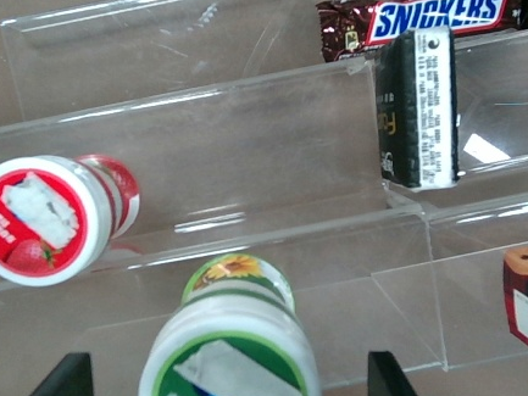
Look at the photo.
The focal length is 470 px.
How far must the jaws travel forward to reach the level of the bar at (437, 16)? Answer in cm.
17.1 cm.
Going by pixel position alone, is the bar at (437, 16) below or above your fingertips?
Above.
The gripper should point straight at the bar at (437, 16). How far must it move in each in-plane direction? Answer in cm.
Right: 12.3 cm, up: 15.0 cm.
